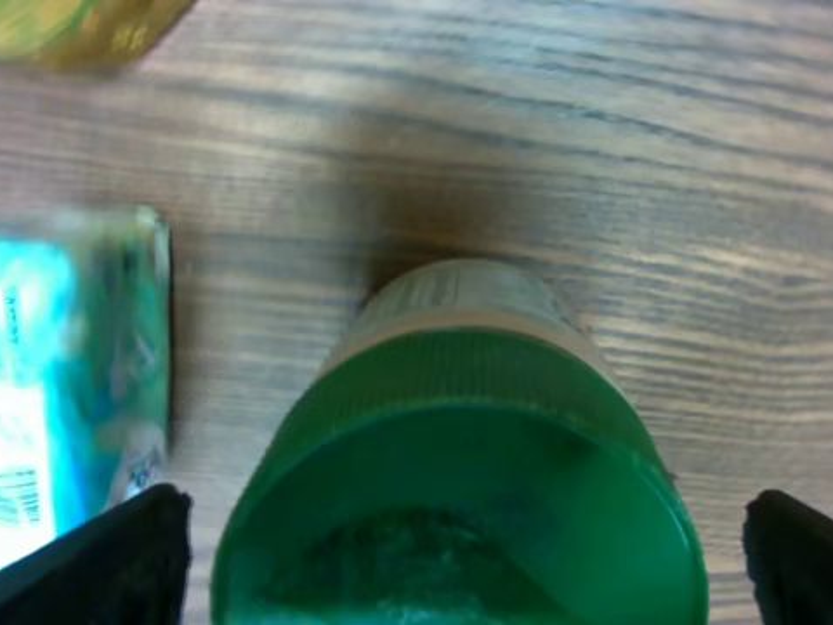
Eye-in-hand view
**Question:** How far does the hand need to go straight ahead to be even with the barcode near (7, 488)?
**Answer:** 0.9 cm.

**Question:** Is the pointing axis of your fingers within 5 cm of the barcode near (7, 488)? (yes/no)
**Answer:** No.

